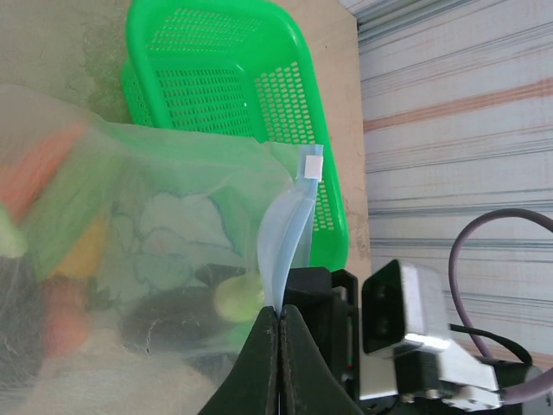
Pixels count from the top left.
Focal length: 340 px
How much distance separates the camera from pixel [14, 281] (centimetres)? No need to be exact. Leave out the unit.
25

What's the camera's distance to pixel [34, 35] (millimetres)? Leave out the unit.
295

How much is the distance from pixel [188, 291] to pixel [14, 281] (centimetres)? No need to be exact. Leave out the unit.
13

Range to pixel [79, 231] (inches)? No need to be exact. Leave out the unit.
11

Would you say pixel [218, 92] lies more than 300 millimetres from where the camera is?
yep

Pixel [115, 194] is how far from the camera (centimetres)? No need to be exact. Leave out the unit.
28

